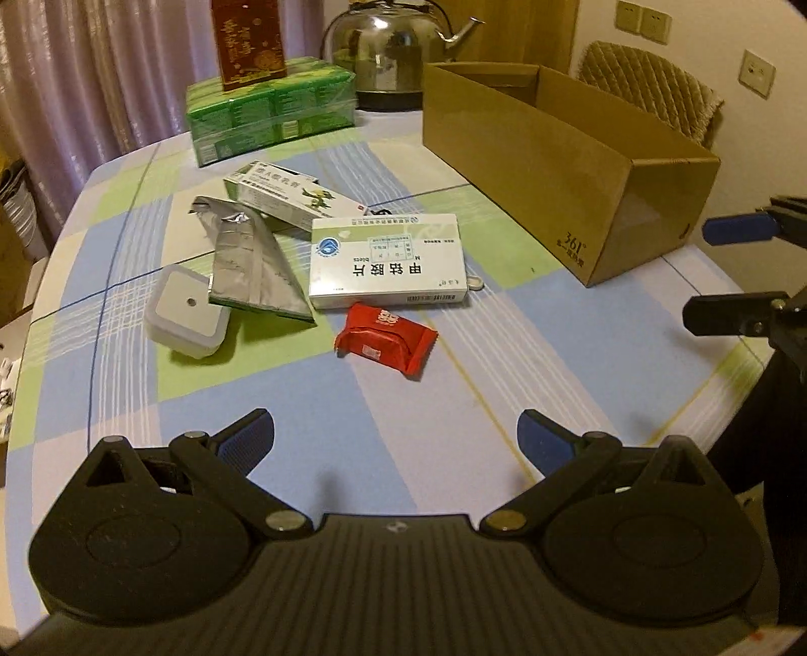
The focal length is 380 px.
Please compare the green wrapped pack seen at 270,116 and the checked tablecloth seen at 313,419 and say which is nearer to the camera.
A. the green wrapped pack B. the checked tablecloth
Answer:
B
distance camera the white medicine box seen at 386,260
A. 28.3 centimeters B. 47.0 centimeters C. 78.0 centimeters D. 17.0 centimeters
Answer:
A
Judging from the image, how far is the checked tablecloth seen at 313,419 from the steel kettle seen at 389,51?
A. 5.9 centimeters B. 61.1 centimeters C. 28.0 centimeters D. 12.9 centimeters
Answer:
B
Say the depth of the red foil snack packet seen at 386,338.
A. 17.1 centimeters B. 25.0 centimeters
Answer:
B
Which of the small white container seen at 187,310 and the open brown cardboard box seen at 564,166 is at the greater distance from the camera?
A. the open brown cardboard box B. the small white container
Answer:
A
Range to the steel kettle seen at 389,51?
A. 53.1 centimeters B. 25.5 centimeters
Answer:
A
